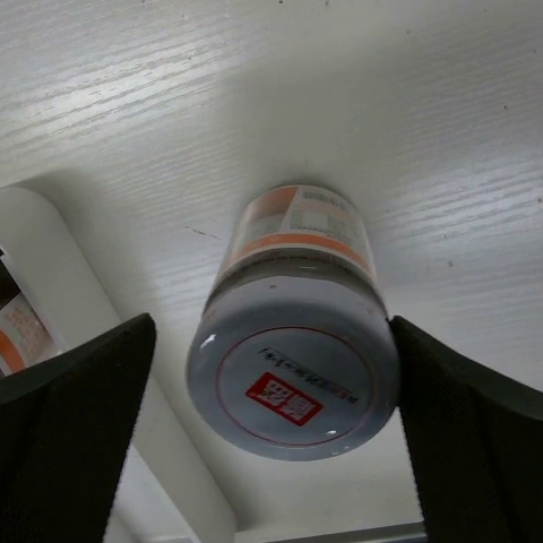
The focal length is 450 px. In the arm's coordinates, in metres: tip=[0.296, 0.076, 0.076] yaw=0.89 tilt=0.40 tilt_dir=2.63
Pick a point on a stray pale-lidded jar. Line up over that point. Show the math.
Stray pale-lidded jar: pixel (294, 379)
Where the gripper would land: (269, 325)
Offset right in the picture ≈ 0.010 m
Offset up in the picture ≈ 0.007 m (measured parallel to the ground, though from here the point appears below the landing spot)
Picture right, in the arm's axes = (cos(yaw), sin(yaw)) = (cos(0.89), sin(0.89)) = (0.629, 0.777)
Picture up, in the arm's axes = (-sin(yaw), cos(yaw)) = (-0.777, 0.629)
Move = offset right × picture right + offset up × picture up = 0.010 × (0.629, 0.777) + 0.007 × (-0.777, 0.629) = (0.001, 0.012) m
Goal = tip + move = (0.296, 0.076) + (0.001, 0.012) = (0.297, 0.088) m
Distance to move = √(0.001² + 0.012²) = 0.012 m
Lined up before the move (within 0.02 m)? 0.012 < 0.02, so yes
